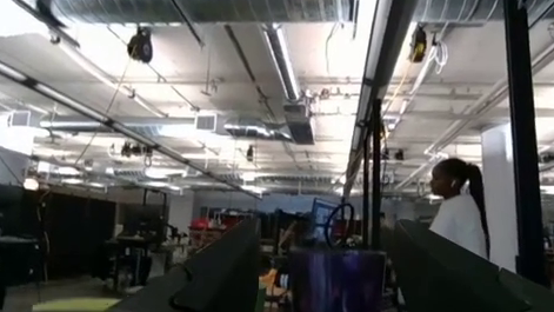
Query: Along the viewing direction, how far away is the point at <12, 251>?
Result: 160.6 in
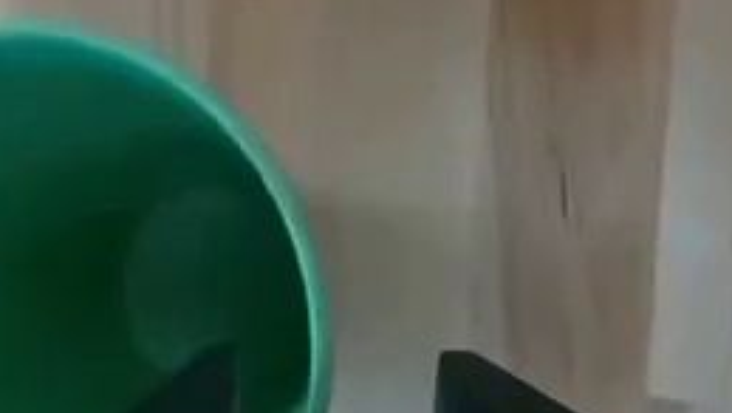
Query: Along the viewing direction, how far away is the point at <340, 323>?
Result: 9.4 in
